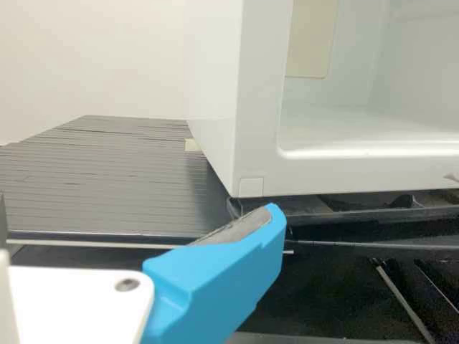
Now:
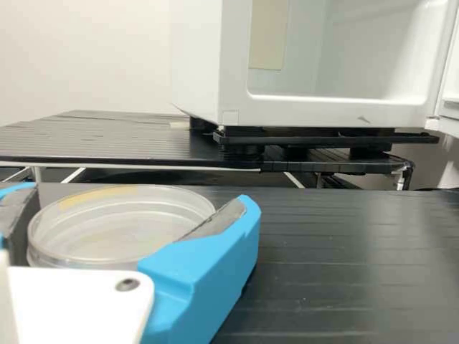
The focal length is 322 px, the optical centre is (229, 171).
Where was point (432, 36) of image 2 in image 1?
out of view
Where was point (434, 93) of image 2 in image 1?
out of view
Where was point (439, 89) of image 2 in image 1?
out of view
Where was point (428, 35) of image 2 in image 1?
out of view
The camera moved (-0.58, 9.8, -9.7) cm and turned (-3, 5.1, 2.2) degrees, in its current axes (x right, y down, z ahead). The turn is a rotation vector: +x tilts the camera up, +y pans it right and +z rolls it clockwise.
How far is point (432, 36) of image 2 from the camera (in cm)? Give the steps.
Match in image 1: out of view, so can't triangulate
Depth ≈ 42.2 cm
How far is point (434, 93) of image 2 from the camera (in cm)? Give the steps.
Match in image 1: out of view, so can't triangulate
Depth ≈ 42.7 cm
